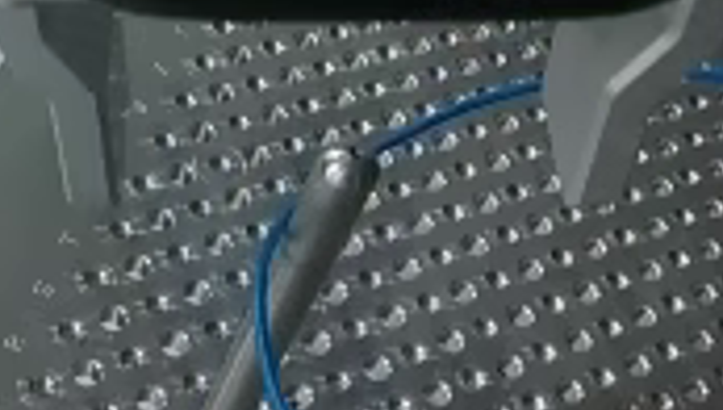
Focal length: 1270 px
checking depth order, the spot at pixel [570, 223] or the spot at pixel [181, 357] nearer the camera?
spot at pixel [181, 357]
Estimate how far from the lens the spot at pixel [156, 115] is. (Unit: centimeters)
42.5
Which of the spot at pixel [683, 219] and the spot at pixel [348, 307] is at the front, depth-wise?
spot at pixel [348, 307]
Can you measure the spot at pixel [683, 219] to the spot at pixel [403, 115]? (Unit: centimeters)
10.9
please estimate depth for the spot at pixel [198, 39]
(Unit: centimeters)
45.0
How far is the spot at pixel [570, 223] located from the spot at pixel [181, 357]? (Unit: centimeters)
15.2
